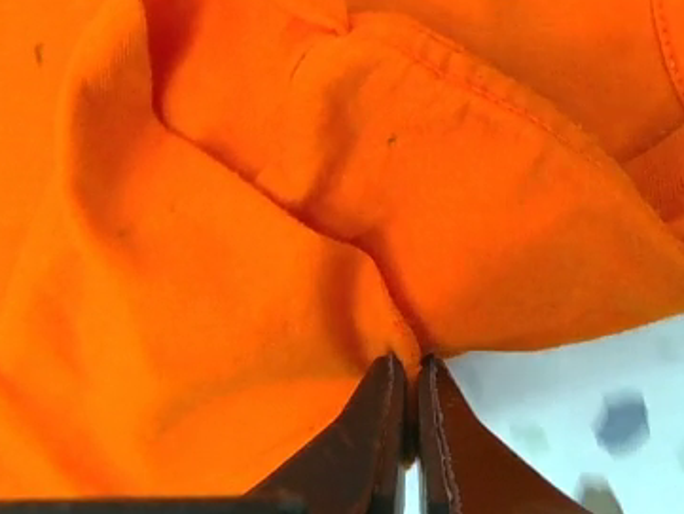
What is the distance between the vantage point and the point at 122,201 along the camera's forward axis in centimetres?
18.4

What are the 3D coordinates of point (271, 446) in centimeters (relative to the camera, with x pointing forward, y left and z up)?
(18.6, 1.7, -4.7)

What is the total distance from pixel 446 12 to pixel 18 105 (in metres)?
0.112

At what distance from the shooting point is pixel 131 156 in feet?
0.602

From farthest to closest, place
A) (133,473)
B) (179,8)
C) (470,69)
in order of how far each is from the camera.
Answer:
1. (133,473)
2. (179,8)
3. (470,69)

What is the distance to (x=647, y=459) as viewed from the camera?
0.180 m

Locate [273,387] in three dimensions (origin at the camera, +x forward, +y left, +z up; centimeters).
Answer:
(17.9, 1.6, -3.1)

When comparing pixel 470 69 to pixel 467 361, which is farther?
pixel 467 361

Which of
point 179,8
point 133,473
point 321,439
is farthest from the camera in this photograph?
point 133,473

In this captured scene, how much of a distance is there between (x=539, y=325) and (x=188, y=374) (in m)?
0.083

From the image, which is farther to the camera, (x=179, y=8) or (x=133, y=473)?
(x=133, y=473)

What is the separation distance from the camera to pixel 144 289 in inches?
7.14

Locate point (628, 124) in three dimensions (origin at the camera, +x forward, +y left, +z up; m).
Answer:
(0.158, -0.063, 0.029)

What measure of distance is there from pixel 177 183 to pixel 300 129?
35 millimetres

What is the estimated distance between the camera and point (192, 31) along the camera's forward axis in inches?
7.00

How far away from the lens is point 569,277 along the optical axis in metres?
0.151

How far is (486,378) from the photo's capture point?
18.7cm

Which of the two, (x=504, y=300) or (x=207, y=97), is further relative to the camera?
(x=207, y=97)

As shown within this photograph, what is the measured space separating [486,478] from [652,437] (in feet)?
0.376

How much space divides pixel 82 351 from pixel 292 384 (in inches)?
2.35

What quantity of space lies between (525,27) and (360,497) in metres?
0.119

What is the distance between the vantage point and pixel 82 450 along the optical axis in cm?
20.5

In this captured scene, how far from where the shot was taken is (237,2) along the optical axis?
0.174 meters
